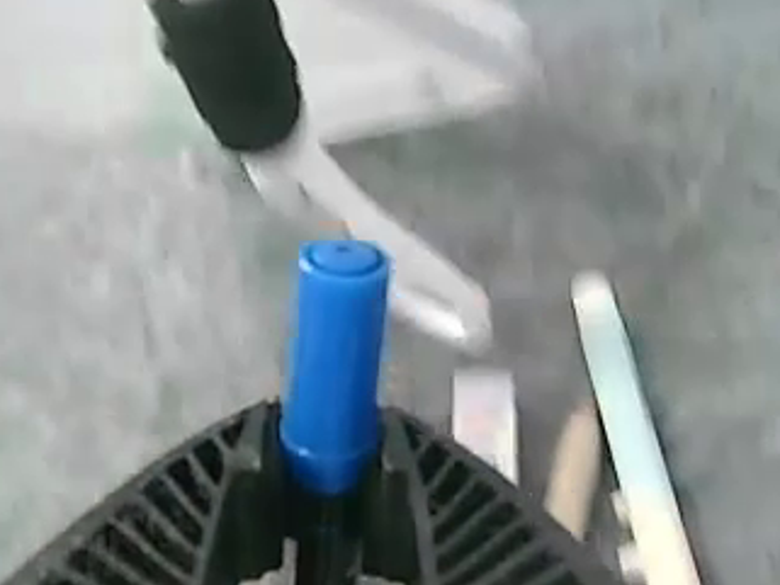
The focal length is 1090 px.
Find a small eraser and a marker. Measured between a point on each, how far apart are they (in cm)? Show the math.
Small eraser: pixel (482, 392), depth ≈ 29.4 cm
Marker: pixel (331, 416), depth ≈ 11.9 cm
Difference in the image plane ≈ 3.5 cm
Depth difference = 29.4 − 11.9 = 17.5 cm
Total distance = √(difference in the image plane² + depth difference²) = √(3.5² + 17.5²) = 17.8 cm
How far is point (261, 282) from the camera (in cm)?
35.2
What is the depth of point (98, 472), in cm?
33.5
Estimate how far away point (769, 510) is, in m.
0.27
